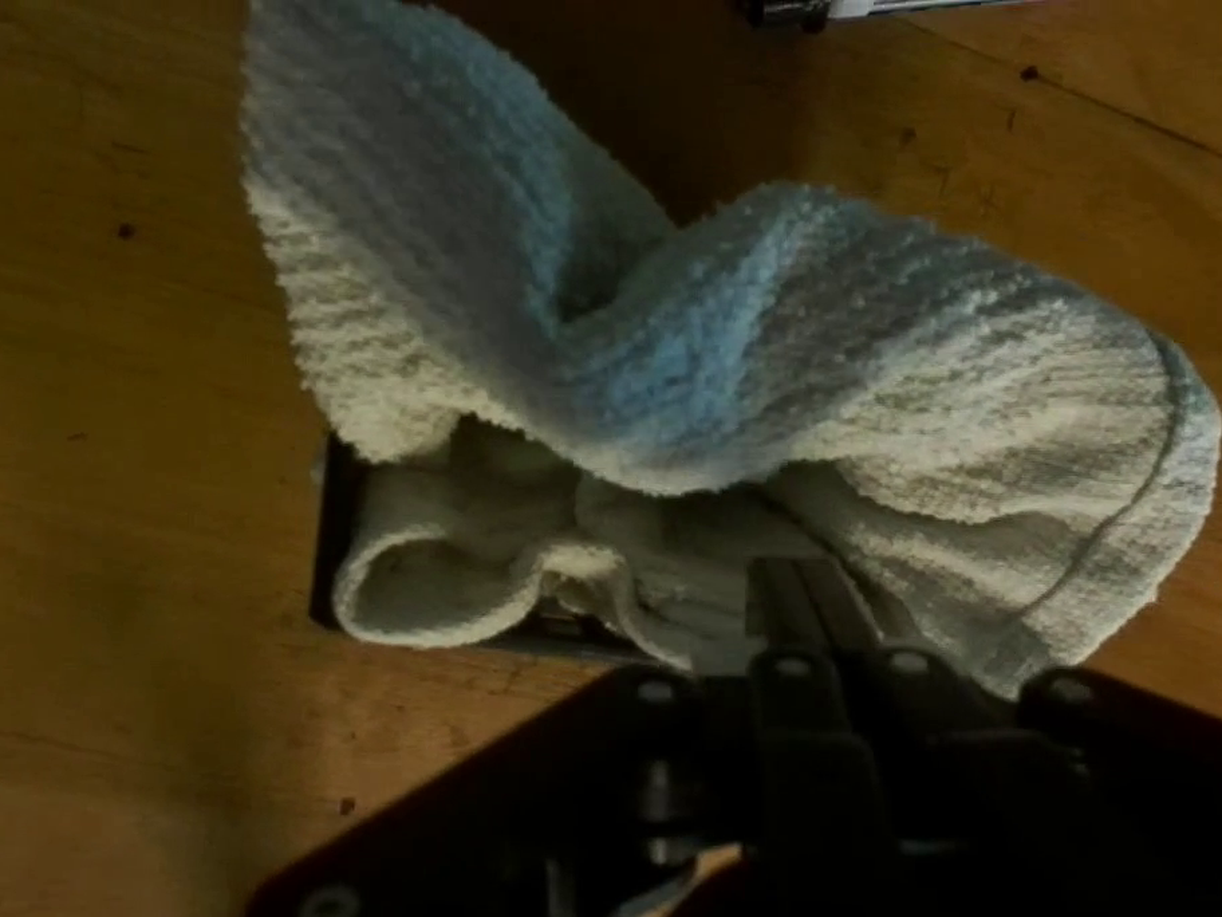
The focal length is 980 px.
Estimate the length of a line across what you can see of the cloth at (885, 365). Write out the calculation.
Physical size ≈ 16.0 cm
Edges: (288, 313), (1210, 394)
Size in pixels = √((1210 − 288)² + (394 − 313)²) = 926 px
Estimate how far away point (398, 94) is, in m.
0.144
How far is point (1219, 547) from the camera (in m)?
0.373
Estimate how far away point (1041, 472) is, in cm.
18.1
